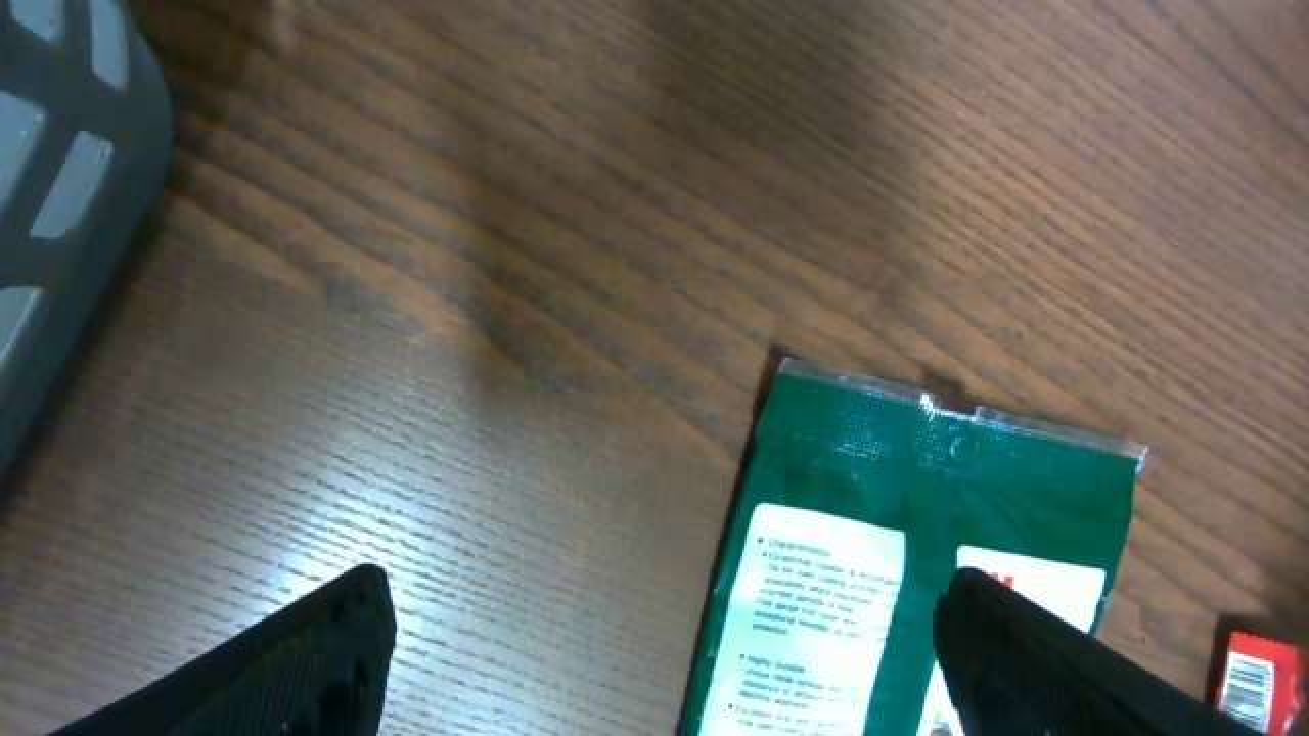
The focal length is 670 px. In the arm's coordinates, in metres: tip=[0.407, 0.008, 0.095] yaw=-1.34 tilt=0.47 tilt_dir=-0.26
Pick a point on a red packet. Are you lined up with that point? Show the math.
Red packet: at (1260, 687)
Going straight down, the gripper lands at: (574, 466)
Gap right in the picture ≈ 0.265 m
Gap up in the picture ≈ -0.095 m
Picture right, in the arm's axes = (cos(yaw), sin(yaw)) = (cos(-1.34), sin(-1.34)) = (0.229, -0.973)
Picture up, in the arm's axes = (-sin(yaw), cos(yaw)) = (0.973, 0.229)
Move = gap right · picture right + gap up · picture up = 0.265 · (0.229, -0.973) + (-0.095) · (0.973, 0.229) = (-0.032, -0.280) m
New position = tip + move = (0.407, 0.008) + (-0.032, -0.280) = (0.375, -0.272) m
Length of the move = √((-0.032)² + (-0.280)²) = 0.282 m
Lined up (within 0.02 m)? 0.282 ≥ 0.02, so no
